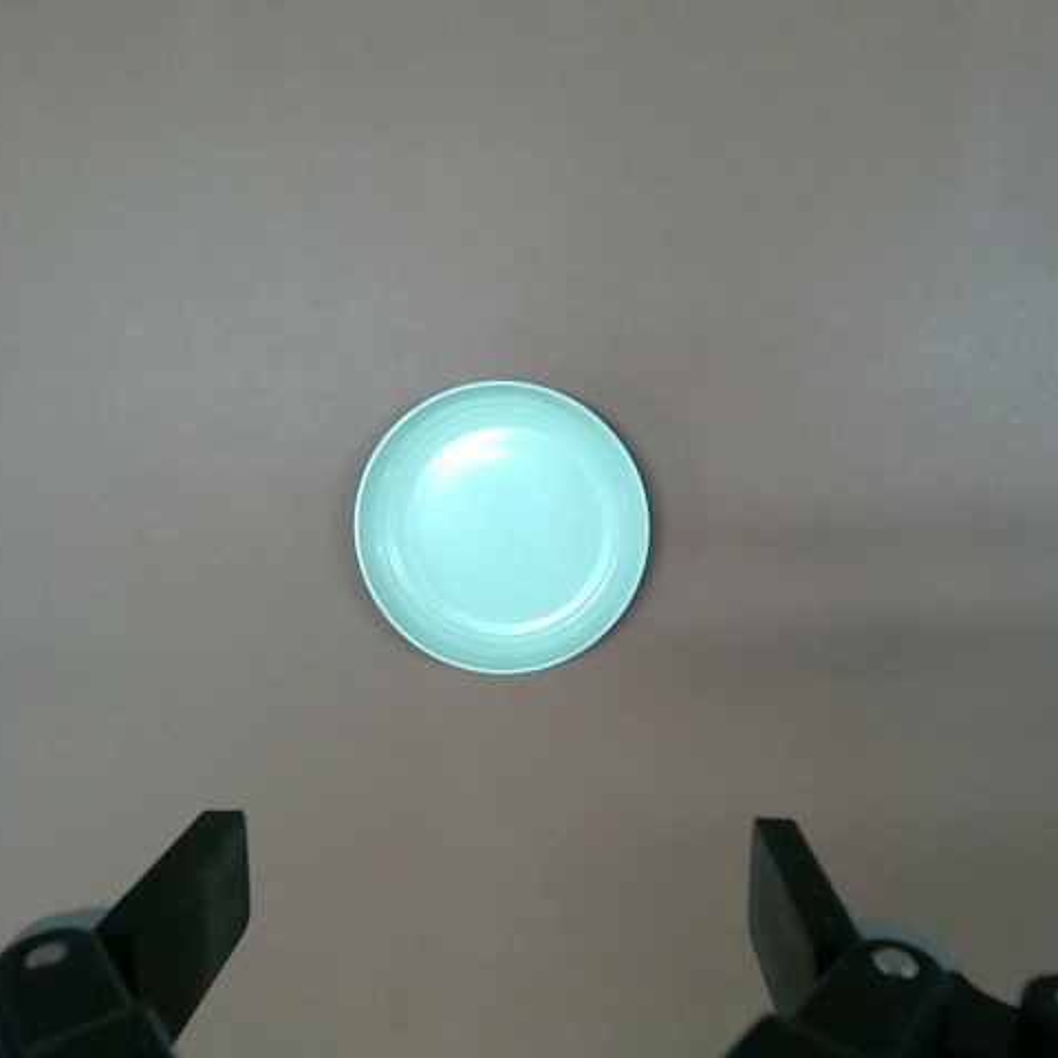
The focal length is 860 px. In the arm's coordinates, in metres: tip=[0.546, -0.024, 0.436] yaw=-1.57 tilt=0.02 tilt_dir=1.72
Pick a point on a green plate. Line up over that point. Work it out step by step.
Green plate: at (501, 527)
Going straight down, the gripper lands at: (555, 570)
Offset right in the image ≈ -0.037 m
Offset up in the image ≈ 0.030 m
Image right, in the arm's axes = (cos(yaw), sin(yaw)) = (cos(-1.57), sin(-1.57)) = (0.001, -1.000)
Image up, in the arm's axes = (-sin(yaw), cos(yaw)) = (1.000, 0.001)
Move = offset right × image right + offset up × image up = -0.037 × (0.001, -1.000) + 0.030 × (1.000, 0.001) = (0.030, 0.037) m
New position = tip + move = (0.546, -0.024) + (0.030, 0.037) = (0.576, 0.013) m
Length of the move = √(0.030² + 0.037²) = 0.048 m
Lined up before the move (within 0.02 m)? 0.048 ≥ 0.02, so no
